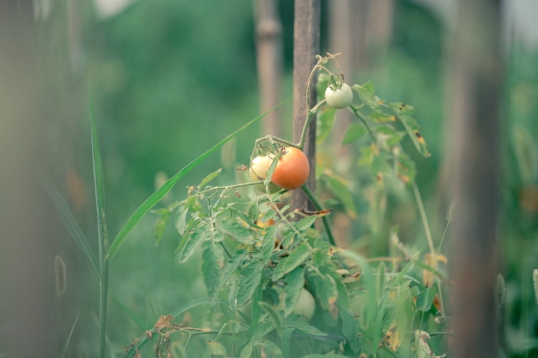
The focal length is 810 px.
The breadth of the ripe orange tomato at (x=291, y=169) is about 4.8 cm.
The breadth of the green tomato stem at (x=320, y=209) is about 0.9 cm.
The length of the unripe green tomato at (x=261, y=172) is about 4.4 cm.
